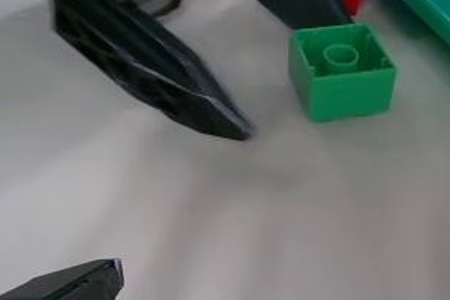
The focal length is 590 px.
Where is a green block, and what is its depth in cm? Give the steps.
Pixel: (342, 72)
Endpoints: (291, 79), (394, 65)
Size in the image = sqrt((394 - 291)^2 + (79 - 65)^2) = 104 px
True size: about 3.8 cm
Depth = focal length * true size / size in the image = 590 * 3.8 / 104 = 21.6 cm
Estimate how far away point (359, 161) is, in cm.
21.0
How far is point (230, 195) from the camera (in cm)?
19.5
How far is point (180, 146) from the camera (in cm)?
20.8
